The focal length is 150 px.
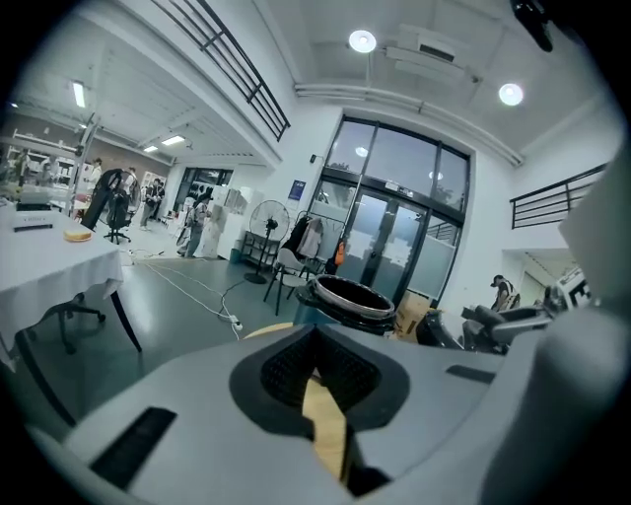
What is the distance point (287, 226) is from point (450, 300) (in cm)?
371.8

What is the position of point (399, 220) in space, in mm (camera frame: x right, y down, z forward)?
(1876, -704, 2957)

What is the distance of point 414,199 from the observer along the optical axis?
2817mm

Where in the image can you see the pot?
(350, 297)

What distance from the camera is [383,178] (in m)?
3.05

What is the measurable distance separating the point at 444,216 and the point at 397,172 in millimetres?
1492

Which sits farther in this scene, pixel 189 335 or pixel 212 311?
pixel 212 311

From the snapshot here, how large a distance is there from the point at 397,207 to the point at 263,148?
3.12 meters

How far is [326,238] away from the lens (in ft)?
10.55

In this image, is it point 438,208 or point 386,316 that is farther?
point 438,208

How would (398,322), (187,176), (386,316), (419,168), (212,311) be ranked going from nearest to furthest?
(386,316) < (212,311) < (398,322) < (419,168) < (187,176)

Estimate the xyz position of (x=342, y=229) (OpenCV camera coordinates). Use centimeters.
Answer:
(61.3, -49.9, 312.6)

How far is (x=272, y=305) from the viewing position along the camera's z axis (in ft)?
6.41

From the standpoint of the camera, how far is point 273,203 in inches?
104.55

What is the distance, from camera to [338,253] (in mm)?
2787

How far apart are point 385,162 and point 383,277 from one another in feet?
8.88

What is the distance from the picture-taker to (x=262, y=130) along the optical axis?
2.31 m

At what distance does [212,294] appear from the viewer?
1.61 m
